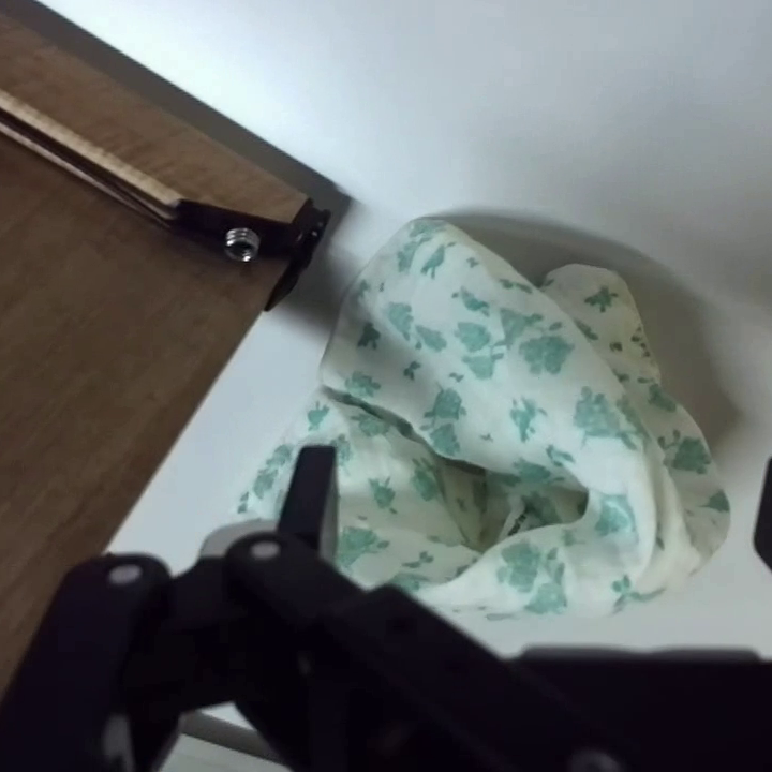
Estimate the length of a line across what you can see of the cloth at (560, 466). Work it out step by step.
Actual size ≈ 16.0 cm
Endpoints: (328, 345), (715, 548)
Apparent size = √((715 - 328)² + (548 - 345)²) = 437 px
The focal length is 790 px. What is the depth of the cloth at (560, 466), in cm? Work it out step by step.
Depth = focal length × actual size / apparent size = 790 × 16.0 / 437 = 28.9 cm
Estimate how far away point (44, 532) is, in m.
0.18
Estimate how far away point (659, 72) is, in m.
0.28
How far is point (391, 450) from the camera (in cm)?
30.3
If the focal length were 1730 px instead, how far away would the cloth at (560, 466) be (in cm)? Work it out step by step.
Depth = focal length × actual size / apparent size = 1730 × 16.0 / 437 = 63.3 cm
